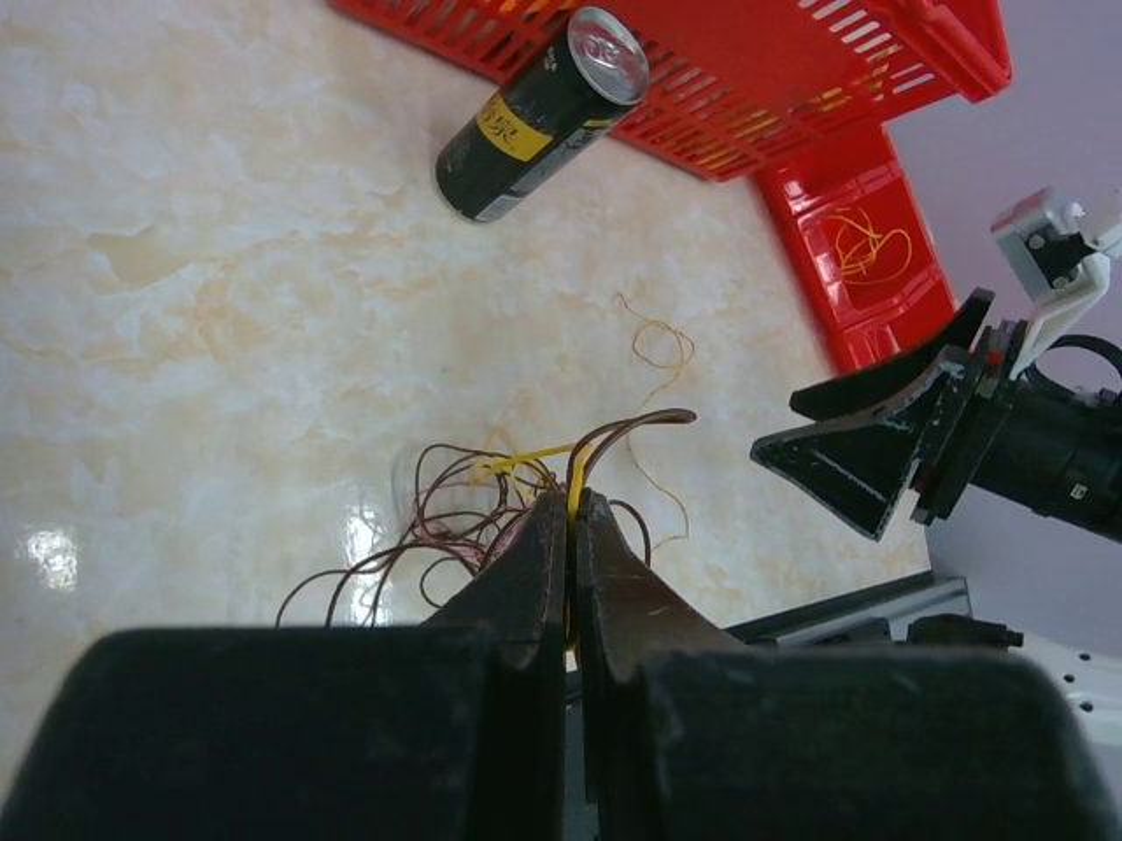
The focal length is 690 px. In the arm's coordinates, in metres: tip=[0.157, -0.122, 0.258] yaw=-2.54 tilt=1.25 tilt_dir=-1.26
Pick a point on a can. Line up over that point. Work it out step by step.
Can: at (579, 86)
Going straight down, the gripper lands at: (257, 567)
Error right in the picture ~ 0.088 m
Error up in the picture ~ 0.233 m
Picture right, in the arm's axes = (cos(yaw), sin(yaw)) = (cos(-2.54), sin(-2.54)) = (-0.824, -0.566)
Picture up, in the arm's axes = (-sin(yaw), cos(yaw)) = (0.566, -0.824)
Move = error right * picture right + error up * picture up = 0.088 * (-0.824, -0.566) + 0.233 * (0.566, -0.824) = (0.059, -0.242) m
Goal = tip + move = (0.157, -0.122) + (0.059, -0.242) = (0.216, -0.364) m
Distance to move = sqrt(0.059**2 + (-0.242)**2) = 0.249 m
Lined up to begin with (within 0.02 m)? 0.249 >= 0.02, so no
